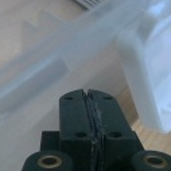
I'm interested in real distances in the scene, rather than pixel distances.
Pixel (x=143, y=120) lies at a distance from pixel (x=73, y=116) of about 1.8 inches.
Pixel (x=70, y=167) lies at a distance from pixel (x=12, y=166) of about 3.9 inches.
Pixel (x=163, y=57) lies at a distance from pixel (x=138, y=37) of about 1.0 inches.
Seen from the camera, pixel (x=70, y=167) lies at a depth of 2.7 inches.
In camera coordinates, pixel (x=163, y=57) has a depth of 5.0 inches.
